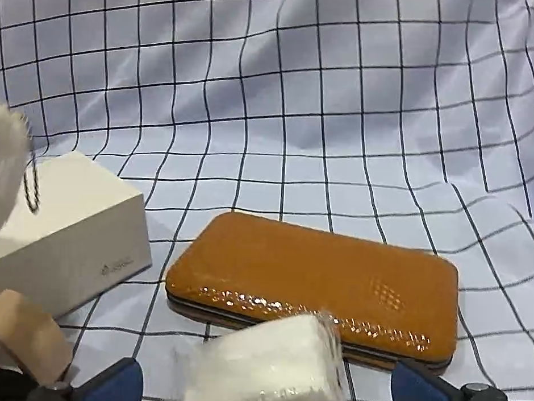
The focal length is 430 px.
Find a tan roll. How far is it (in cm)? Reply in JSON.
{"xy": [12, 333], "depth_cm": 15.4}
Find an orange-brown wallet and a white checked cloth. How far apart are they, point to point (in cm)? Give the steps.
Orange-brown wallet: pixel (249, 268), depth ≈ 22.6 cm
White checked cloth: pixel (476, 76), depth ≈ 31.5 cm
Offset in the image plane ≈ 25.0 cm
Depth offset = 31.5 - 22.6 = 8.9 cm
Distance = √(offset in the image plane² + depth offset²) = √(25.0² + 8.9²) = 26.5 cm
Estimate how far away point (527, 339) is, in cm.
19.9
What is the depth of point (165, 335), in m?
0.213
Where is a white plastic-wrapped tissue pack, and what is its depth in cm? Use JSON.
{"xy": [267, 379], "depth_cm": 12.3}
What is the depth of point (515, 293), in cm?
23.0
